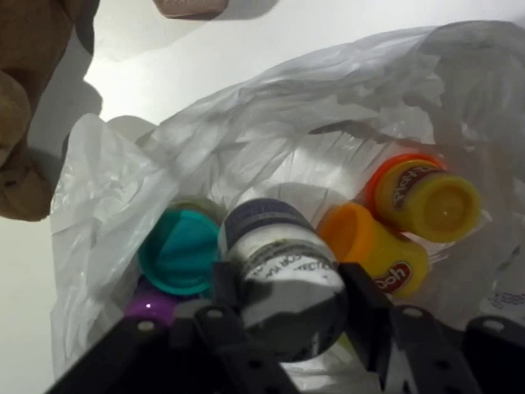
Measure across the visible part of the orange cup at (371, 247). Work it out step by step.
True span ≈ 7.1 cm
Edges: (324, 216), (421, 281)
Apparent span = √((421 − 324)² + (281 − 216)²) = 117 px
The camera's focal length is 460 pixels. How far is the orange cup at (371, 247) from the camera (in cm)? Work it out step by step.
Distance from the camera = focal length × true span / apparent span = 460 × 7.1 / 117 = 27.9 cm
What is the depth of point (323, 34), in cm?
27.9
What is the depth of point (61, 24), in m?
0.24
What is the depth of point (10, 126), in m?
0.22
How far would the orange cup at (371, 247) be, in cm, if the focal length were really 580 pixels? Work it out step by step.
Distance from the camera = focal length × true span / apparent span = 580 × 7.1 / 117 = 35.2 cm
